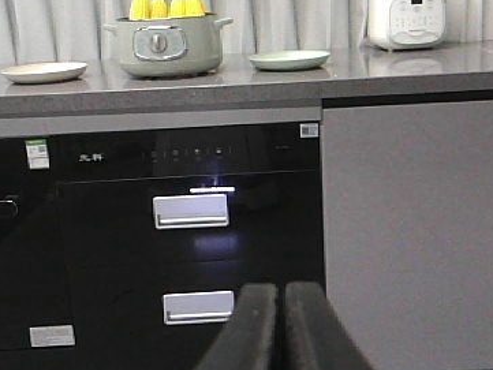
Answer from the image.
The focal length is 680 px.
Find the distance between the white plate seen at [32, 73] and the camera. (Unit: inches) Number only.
62.5
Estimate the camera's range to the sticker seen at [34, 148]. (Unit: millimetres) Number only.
1447
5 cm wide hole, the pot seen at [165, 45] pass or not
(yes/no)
no
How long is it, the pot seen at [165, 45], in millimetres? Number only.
236
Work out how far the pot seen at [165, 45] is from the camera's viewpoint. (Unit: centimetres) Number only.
147.7
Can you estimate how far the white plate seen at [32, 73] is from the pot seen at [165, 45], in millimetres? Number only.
349
